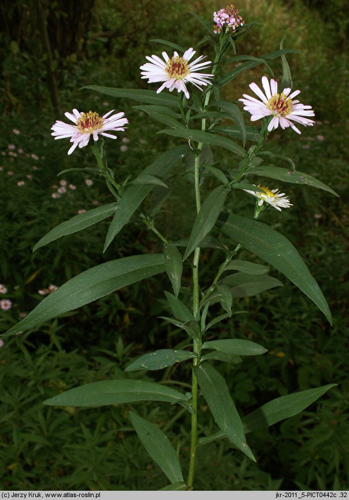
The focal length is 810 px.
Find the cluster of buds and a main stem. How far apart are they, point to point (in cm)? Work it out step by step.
Cluster of buds: pixel (227, 19), depth ≈ 31.3 cm
Main stem: pixel (197, 288), depth ≈ 34.3 cm
Difference in the image plane ≈ 10.7 cm
Depth difference = 34.3 − 31.3 = 3.0 cm
Total distance = √(difference in the image plane² + depth difference²) = √(10.7² + 3.0²) = 11.1 cm
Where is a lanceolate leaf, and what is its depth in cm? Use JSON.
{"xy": [92, 287], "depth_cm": 32.2}
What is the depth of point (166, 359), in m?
0.342
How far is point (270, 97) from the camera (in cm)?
31.3
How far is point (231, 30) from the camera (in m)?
0.317
